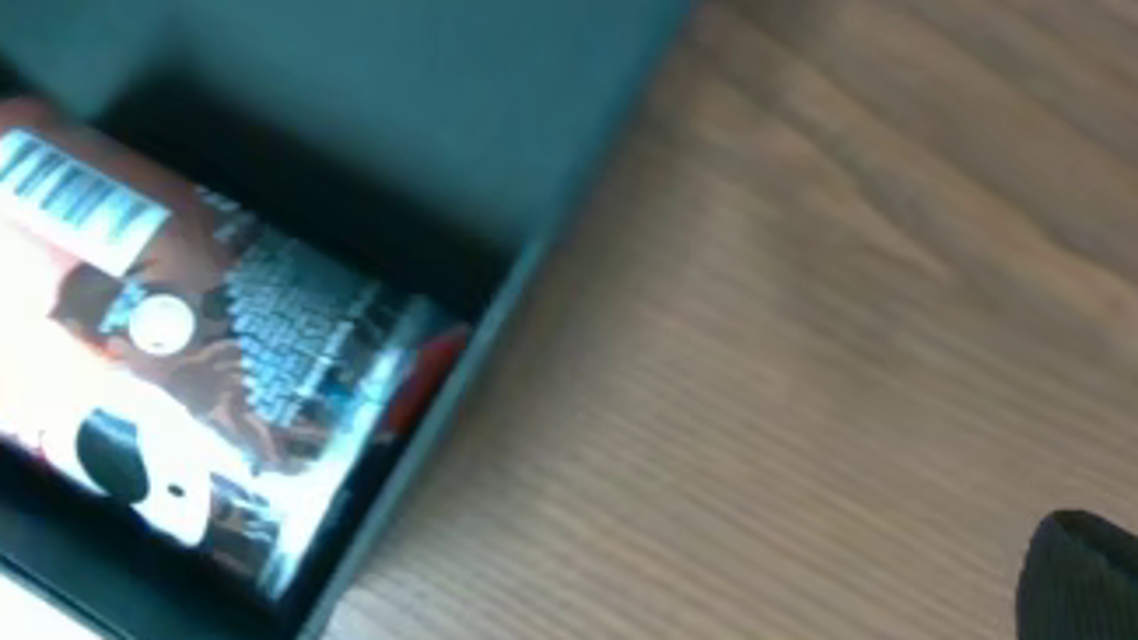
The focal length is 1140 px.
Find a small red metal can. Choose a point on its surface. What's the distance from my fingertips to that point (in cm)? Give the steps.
Where the fingertips would meet: pixel (452, 607), depth ≈ 9.5 cm
Small red metal can: pixel (82, 299), depth ≈ 21.2 cm
Ahead = object depth − fingertip depth = 21.2 − 9.5 = 11.7 cm
Right of the fingertips ≈ -6.9 cm
Down from the fingertips ≈ -1.4 cm
Straight-line distance = √(ahead² + right² + down²) = √(11.7² + (-6.9)² + (-1.4)²) = 13.7 cm
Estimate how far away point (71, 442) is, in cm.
21.5
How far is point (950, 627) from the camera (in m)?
0.268
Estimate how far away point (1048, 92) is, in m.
0.274
